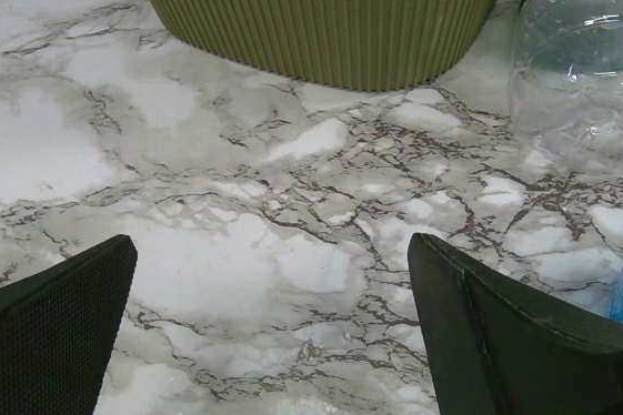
how far left or right do the fingers have to go to be in line with the bottle at x=608, y=70
Reply in plain English.
=> The lateral offset of the bottle at x=608, y=70 from the gripper fingertips is 122 mm right.
Ignoring left-right and up-down, how far ahead of the fingers along the approach axis is the bottle at x=608, y=70? Reply in plain English.
=> Counting only the direction the gripper points, the bottle at x=608, y=70 is ahead of the jaw tips by 61 mm.
